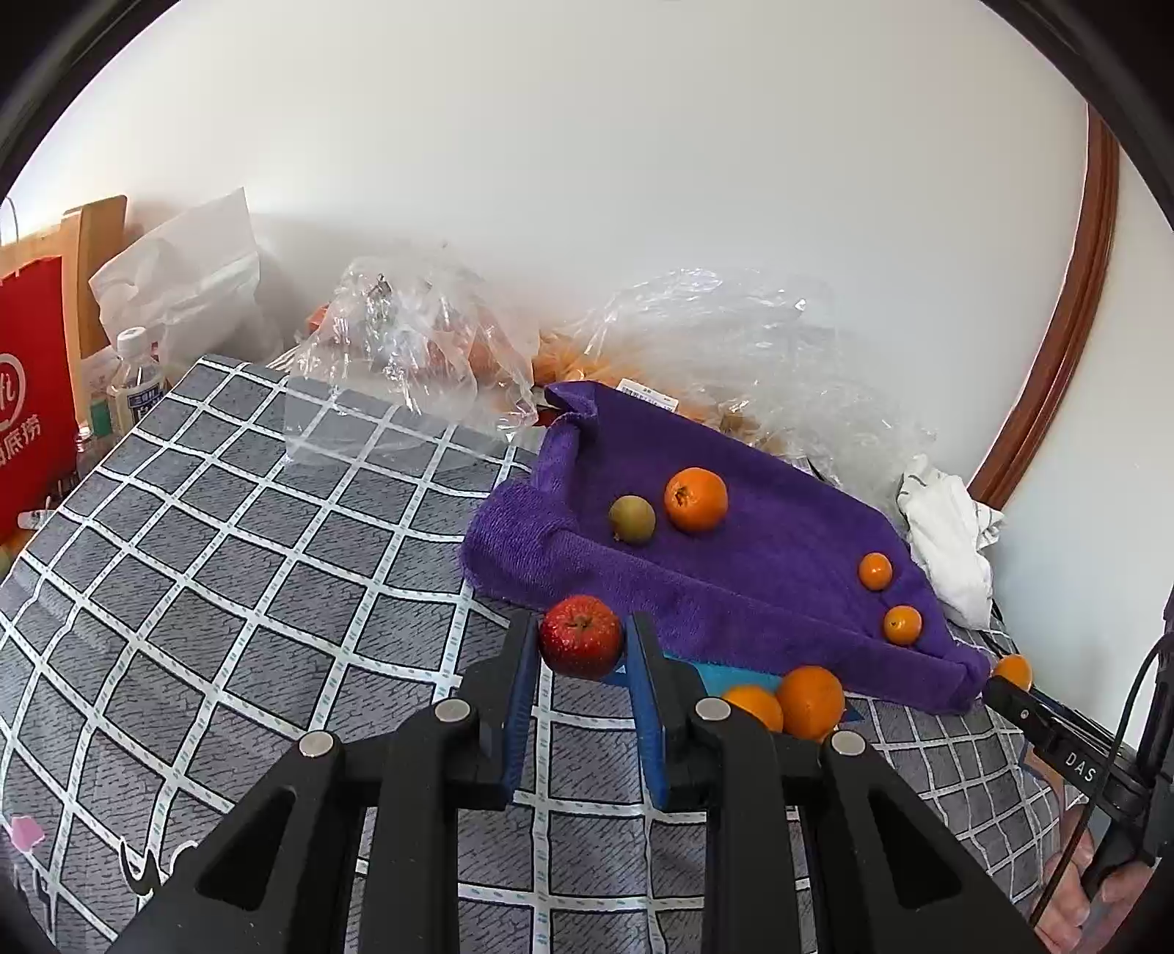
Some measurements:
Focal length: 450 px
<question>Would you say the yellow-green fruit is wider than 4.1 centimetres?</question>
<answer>No</answer>
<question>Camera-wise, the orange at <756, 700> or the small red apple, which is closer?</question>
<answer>The small red apple</answer>
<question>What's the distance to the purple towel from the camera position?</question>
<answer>20.7 centimetres</answer>
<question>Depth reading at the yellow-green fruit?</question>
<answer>25.3 centimetres</answer>
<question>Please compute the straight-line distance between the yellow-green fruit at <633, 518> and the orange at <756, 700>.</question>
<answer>12.1 centimetres</answer>
